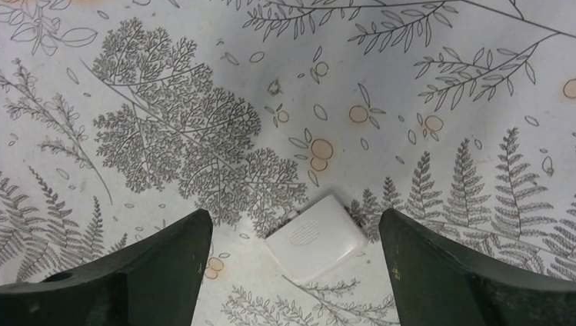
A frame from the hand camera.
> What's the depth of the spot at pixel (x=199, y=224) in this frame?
0.130m.
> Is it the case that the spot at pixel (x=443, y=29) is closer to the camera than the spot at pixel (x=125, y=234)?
yes
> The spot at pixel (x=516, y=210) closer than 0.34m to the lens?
yes
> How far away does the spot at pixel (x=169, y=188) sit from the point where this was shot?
Around 0.187m.
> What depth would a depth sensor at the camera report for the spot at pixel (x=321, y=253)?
Around 0.175m.
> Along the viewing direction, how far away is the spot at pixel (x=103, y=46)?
I'd say 0.168m.
